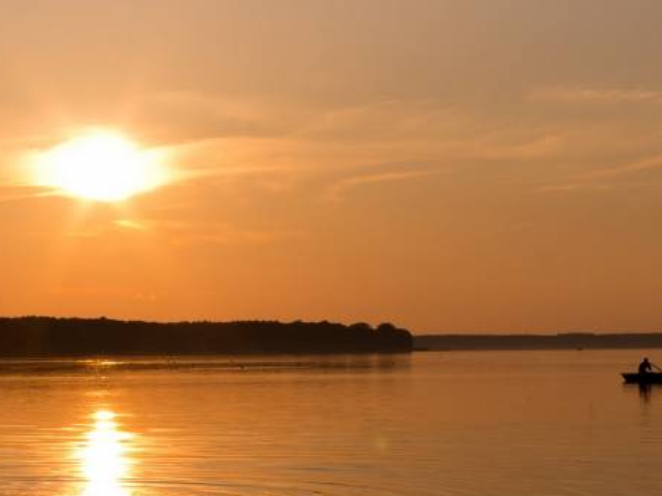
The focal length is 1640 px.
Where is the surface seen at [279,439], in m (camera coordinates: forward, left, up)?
(53.90, 1.69, -6.30)

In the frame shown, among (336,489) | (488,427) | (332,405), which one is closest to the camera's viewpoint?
(336,489)

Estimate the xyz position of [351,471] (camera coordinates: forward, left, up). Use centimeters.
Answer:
(4207, -53, -576)

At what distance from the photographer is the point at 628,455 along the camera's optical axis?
46788mm

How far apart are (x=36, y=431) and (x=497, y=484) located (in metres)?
25.4

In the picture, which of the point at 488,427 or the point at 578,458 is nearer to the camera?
the point at 578,458

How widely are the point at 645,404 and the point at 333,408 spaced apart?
51.0 feet

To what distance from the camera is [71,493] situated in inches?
1460

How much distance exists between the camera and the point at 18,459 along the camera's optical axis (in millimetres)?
46507

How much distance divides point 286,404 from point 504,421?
17.5m

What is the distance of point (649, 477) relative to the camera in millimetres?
40002

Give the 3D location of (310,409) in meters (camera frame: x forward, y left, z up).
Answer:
(73.45, 0.92, -7.27)

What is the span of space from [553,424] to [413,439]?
9872mm

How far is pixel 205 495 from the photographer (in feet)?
120

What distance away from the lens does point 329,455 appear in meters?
47.2

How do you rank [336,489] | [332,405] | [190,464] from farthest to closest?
[332,405]
[190,464]
[336,489]

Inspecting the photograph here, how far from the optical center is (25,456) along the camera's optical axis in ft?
156

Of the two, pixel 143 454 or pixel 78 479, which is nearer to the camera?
pixel 78 479

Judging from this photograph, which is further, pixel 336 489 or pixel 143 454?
pixel 143 454

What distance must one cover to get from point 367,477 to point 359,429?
18.8 metres

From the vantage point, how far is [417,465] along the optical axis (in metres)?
43.8

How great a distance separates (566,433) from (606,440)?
3.99m

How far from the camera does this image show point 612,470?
4209cm
